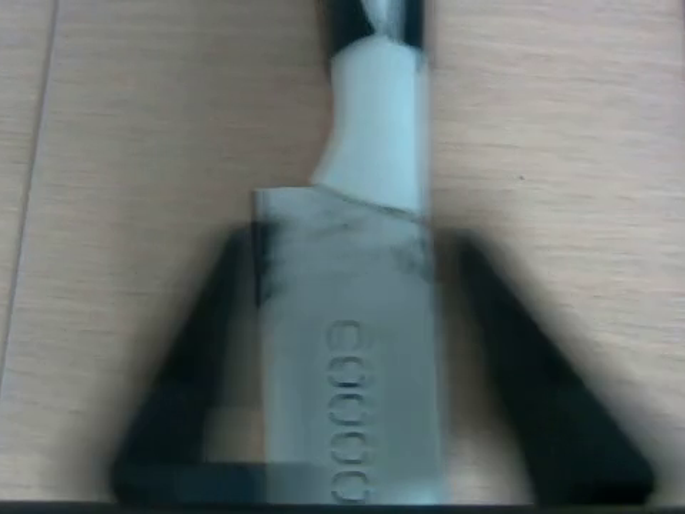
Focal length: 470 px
Q1. How far away does the knife seen at (348, 329) sit from the point where this was shot? Roughly is fine.
A1. 4 inches

Q2. dist the spot at pixel (30, 441) to the spot at pixel (396, 281)? Roughly is fine.
A2. 4 inches

Q3. distance from the knife seen at (348, 329) to the spot at pixel (475, 197)? Roughly is fine.
A3. 2 inches

Q4. Which is the closer of the two, the spot at pixel (475, 197) or the spot at pixel (396, 281)?
A4. The spot at pixel (396, 281)

Q5. Which lies at the greater depth: the spot at pixel (490, 116) or the spot at pixel (347, 190)?
A5. The spot at pixel (490, 116)

